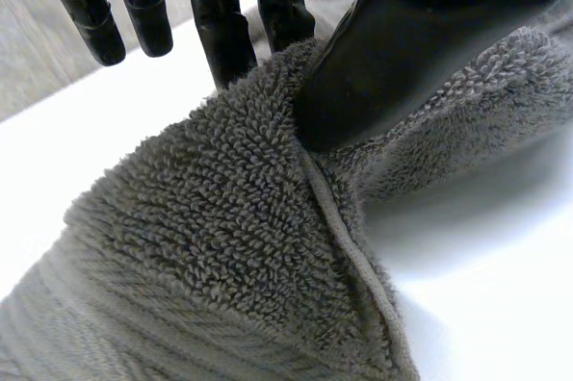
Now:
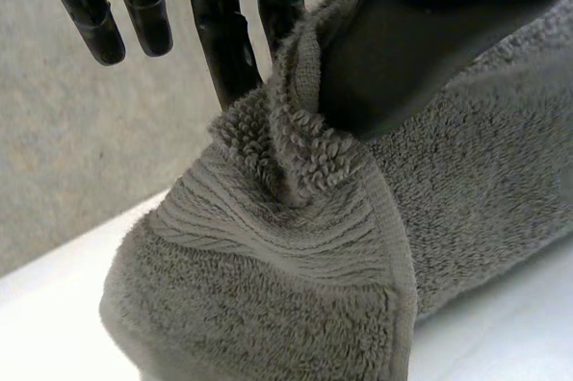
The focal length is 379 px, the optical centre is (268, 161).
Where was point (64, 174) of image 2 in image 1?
out of view
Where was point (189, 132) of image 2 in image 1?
[4, 66]
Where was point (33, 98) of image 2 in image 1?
out of view
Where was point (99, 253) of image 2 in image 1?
out of view
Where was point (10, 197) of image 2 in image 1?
out of view
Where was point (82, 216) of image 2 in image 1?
out of view
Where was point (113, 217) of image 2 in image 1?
out of view
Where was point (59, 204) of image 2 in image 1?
out of view
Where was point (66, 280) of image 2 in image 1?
out of view
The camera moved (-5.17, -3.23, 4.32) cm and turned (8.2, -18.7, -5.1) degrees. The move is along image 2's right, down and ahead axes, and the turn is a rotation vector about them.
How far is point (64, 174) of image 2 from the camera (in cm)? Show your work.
Same point in image 1: out of view, so can't triangulate
Depth ≈ 58.7 cm
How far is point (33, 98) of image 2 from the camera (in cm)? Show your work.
Same point in image 1: out of view, so can't triangulate
Depth ≈ 55.6 cm
